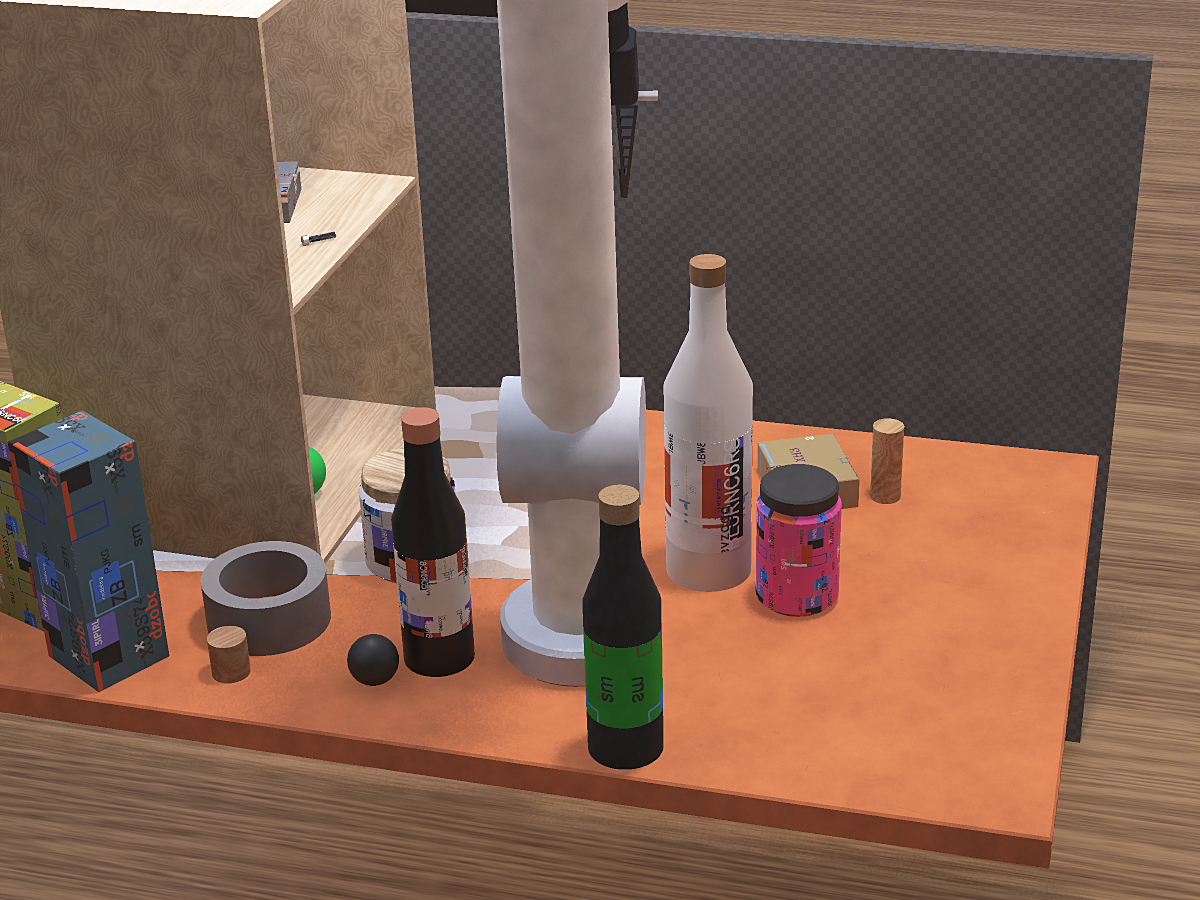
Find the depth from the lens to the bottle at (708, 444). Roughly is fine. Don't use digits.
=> one hundred seventy-seven centimetres
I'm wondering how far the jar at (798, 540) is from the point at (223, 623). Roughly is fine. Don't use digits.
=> forty-nine centimetres
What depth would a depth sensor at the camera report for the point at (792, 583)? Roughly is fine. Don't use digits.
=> one hundred seventy-eight centimetres
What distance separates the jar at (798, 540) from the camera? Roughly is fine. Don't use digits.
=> one hundred seventy-six centimetres
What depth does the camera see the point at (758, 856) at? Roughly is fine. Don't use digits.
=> two hundred forty-five centimetres
